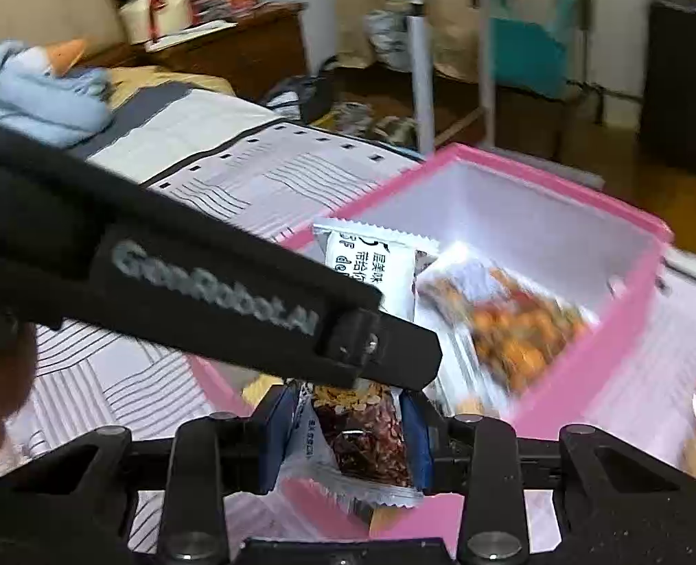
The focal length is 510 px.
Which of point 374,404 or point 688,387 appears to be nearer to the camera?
point 374,404

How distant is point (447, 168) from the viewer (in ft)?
1.403

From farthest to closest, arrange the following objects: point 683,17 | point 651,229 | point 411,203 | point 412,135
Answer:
point 412,135 > point 683,17 > point 411,203 > point 651,229

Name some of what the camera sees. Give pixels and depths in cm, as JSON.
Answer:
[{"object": "pink box", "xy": [587, 356], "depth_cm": 25.0}]

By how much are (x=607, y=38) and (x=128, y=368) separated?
5.235ft

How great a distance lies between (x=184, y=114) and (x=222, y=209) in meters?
0.401

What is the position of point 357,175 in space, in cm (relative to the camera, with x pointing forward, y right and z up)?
(61.7, 1.2, 13.0)

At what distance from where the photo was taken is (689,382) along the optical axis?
0.315 meters

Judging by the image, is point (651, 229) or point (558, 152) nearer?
point (651, 229)

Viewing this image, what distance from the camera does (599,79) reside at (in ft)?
4.718

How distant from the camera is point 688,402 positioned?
303mm

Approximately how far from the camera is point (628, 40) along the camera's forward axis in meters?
1.285

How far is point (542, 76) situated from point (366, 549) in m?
1.579

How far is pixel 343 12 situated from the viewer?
1.689 meters

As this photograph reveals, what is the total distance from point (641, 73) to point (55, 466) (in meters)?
1.731

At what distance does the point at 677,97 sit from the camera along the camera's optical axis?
45.66 inches

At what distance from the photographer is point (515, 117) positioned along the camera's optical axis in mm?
1408

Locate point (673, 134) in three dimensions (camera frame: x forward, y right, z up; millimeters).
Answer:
(1235, 950, 434)
